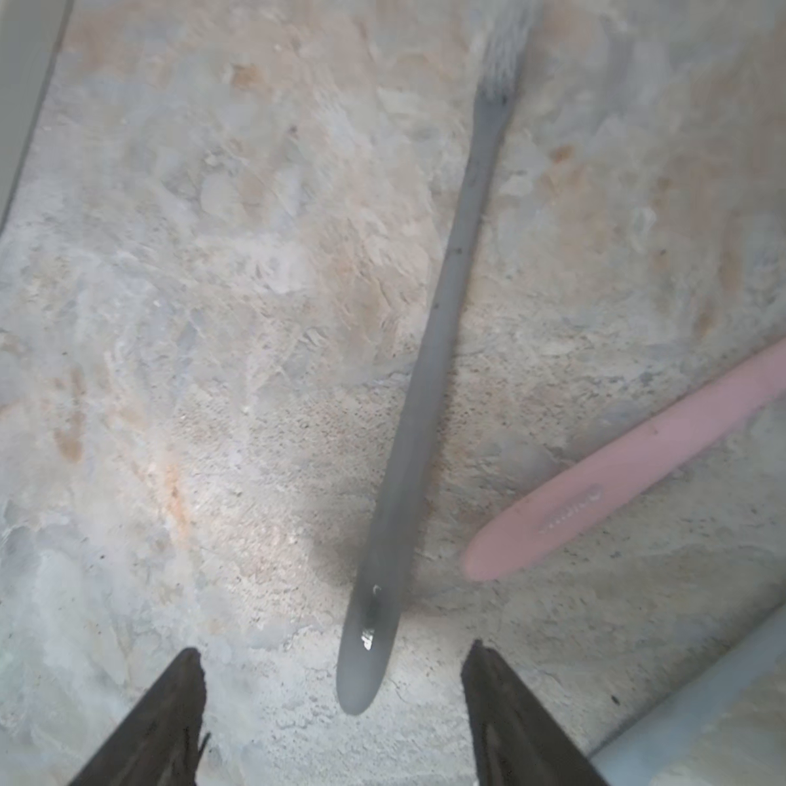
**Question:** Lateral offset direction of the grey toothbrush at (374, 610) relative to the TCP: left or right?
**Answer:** Right.

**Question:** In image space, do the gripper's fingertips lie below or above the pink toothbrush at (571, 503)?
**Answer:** Below.

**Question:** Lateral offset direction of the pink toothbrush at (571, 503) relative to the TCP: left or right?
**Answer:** Right.

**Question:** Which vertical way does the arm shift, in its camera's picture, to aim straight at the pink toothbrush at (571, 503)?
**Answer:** Up.

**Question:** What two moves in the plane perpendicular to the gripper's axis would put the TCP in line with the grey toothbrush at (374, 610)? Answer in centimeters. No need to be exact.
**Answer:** 1 cm to the right, 2 cm down.

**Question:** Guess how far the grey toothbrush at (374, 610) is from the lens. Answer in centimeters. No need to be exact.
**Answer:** Approximately 14 cm.

